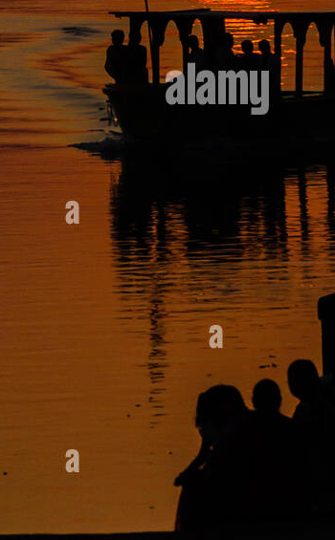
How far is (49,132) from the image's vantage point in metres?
44.2

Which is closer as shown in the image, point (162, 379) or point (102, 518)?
point (102, 518)

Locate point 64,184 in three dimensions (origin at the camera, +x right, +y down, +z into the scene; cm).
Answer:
(-194, -161, 3517)

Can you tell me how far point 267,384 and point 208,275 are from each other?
1500cm

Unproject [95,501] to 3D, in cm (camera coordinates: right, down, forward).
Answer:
(-60, 192, 1570)

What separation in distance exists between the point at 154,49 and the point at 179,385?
811 inches

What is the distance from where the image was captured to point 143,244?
95.6 ft

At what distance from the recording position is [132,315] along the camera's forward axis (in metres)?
23.3

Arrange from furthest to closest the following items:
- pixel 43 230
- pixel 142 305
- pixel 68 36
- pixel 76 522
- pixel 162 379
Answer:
pixel 68 36, pixel 43 230, pixel 142 305, pixel 162 379, pixel 76 522

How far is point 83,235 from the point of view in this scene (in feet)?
98.5

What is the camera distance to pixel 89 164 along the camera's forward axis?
126 feet

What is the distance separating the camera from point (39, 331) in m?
22.5

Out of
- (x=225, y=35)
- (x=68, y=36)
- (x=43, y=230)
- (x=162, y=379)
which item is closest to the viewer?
(x=162, y=379)

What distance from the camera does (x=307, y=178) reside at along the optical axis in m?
35.7

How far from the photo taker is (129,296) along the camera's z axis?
24.7 metres

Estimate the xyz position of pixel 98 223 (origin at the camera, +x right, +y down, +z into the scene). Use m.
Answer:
(-1.16, -0.78, 31.10)

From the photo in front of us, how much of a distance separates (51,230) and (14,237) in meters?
0.74

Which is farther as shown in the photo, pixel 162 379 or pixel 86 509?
pixel 162 379

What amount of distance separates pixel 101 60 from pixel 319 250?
3637 cm

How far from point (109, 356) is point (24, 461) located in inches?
156

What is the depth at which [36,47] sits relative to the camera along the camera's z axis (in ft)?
228

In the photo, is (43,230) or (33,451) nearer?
(33,451)

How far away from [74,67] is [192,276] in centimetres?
3566
